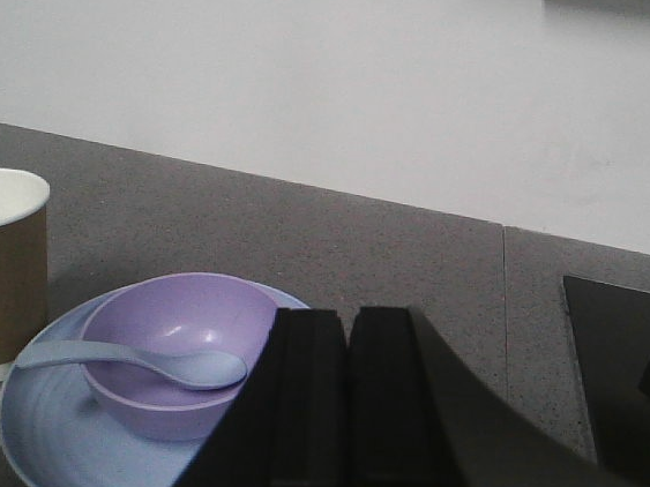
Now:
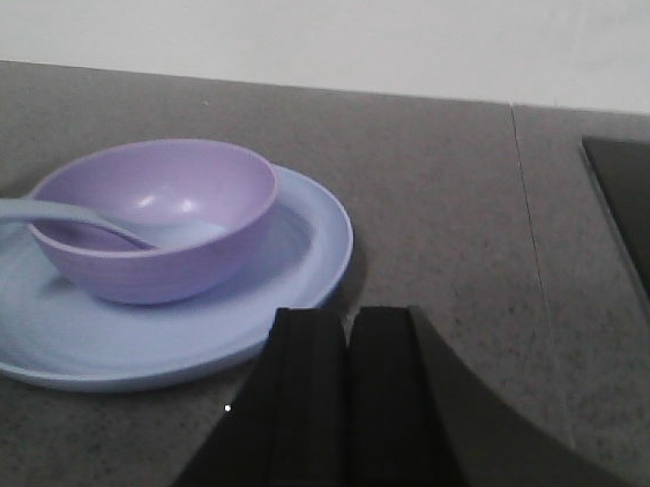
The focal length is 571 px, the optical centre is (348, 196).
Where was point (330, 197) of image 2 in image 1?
hidden
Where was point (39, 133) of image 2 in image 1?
[76, 222]
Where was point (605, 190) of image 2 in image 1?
[577, 340]
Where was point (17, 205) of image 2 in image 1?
[73, 347]
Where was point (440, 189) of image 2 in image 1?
hidden
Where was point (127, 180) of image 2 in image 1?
[159, 307]
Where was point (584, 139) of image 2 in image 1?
[566, 278]
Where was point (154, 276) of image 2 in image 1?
[180, 425]
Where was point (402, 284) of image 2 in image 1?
hidden
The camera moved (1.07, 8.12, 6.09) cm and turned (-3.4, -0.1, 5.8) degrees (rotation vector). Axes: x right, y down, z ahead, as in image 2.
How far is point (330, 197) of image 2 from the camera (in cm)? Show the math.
Match in image 1: hidden, so can't triangulate
Depth by eye ≈ 38.0 cm
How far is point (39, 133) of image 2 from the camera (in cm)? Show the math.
Match in image 1: (76, 222)
Lens distortion: small
With the camera's turn undone = (76, 222) rotated by (3.4, 0.1, -5.8) degrees = (80, 215)
Parallax in y = 215 − 133 = 82 px
Pixels from centre = 215 − 196 = 19 px
Depth = (focal length × move down − pixels from centre × move ahead) / parallax = (571 × 8.12 − 19 × 6.09) / 82 = (4636.52 − 115.71) / 82 = 4520.81 / 82 = 55.1 cm
